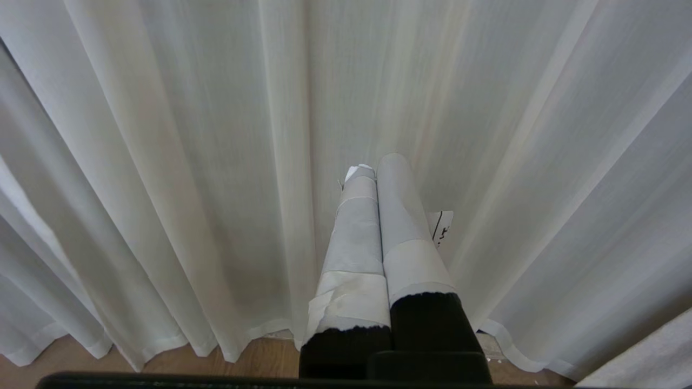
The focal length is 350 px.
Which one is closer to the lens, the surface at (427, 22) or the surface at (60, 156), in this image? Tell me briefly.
The closer one is the surface at (427, 22).
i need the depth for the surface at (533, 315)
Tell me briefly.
Looks like 88.7 cm.
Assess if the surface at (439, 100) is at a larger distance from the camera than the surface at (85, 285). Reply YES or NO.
NO.
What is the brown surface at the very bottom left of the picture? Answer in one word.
Floor
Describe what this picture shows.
Two gripper fingers wrapped in white material with dark bases point toward long, pale curtains hanging down to a wooden floor.
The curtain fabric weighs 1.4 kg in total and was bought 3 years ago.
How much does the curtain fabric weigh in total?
The curtain fabric weighs 1.4 kg in total.
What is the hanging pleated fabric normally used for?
Covering a window
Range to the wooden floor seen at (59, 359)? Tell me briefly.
The depth is 95.1 cm.
